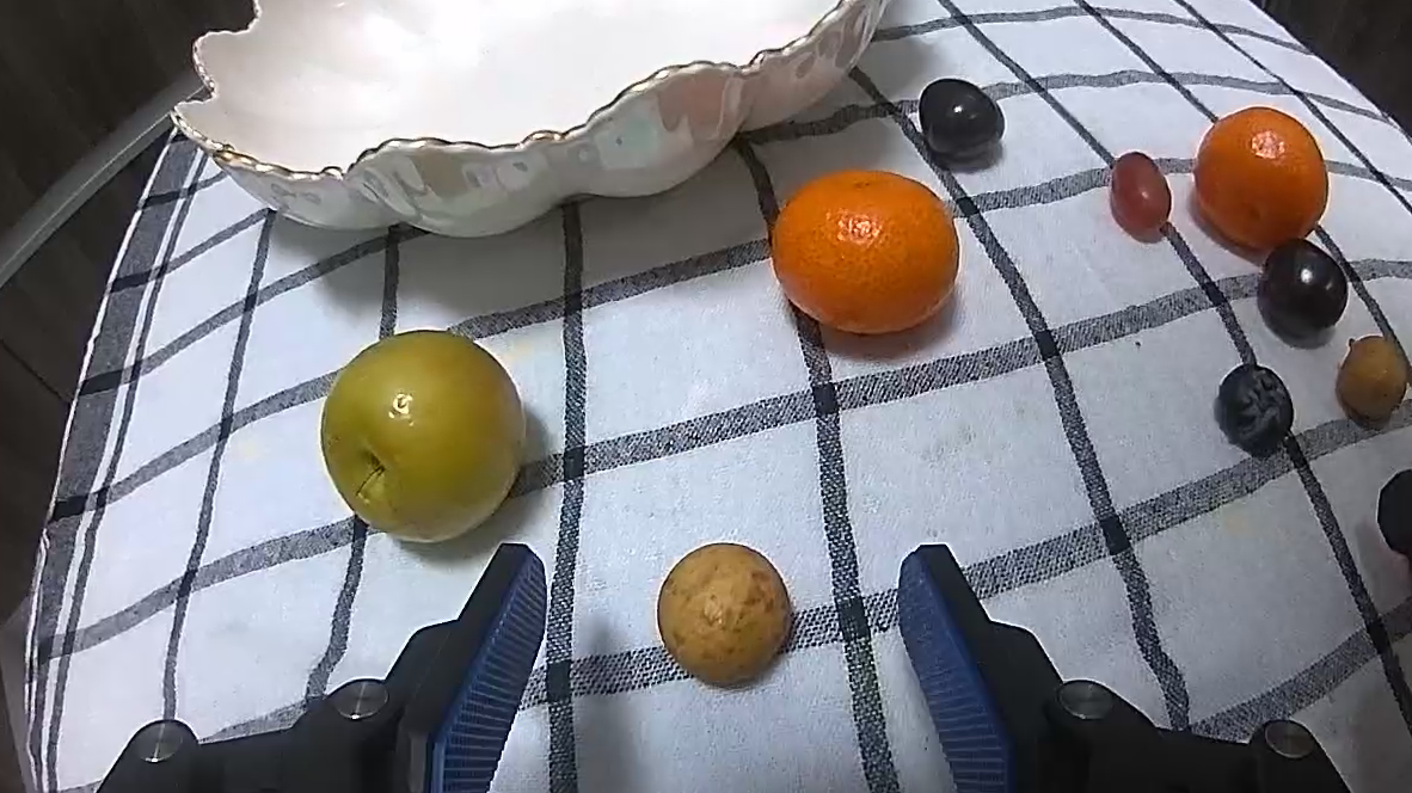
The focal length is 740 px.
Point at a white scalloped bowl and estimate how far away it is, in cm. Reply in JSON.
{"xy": [579, 18], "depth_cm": 29.8}
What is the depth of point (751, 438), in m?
0.174
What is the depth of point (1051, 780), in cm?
6.0
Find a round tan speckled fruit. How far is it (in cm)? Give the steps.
Pixel: (725, 612)
Edges: (675, 565), (772, 661)
Size in pixels = √((772 − 675)² + (661 − 565)²) = 136 px
Physical size ≈ 2.6 cm
Distance from the camera = focal length × physical size ÷ size in pixels = 740 × 2.6 ÷ 136 = 14.1 cm
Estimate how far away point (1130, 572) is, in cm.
13.9
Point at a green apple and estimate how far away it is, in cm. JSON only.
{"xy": [419, 434], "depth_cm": 14.1}
